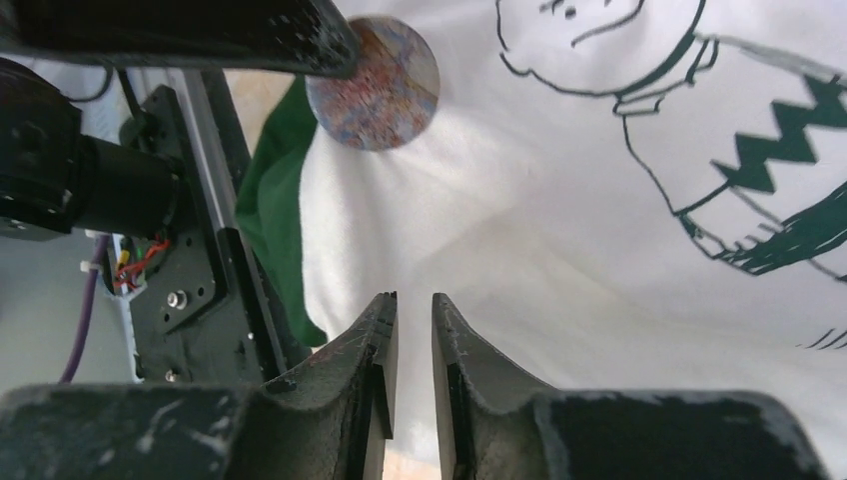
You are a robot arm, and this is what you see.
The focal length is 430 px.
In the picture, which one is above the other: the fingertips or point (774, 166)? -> point (774, 166)
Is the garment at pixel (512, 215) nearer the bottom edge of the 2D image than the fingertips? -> no
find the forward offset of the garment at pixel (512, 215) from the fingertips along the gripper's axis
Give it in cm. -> approximately 5.7 cm
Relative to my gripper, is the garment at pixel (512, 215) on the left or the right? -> right
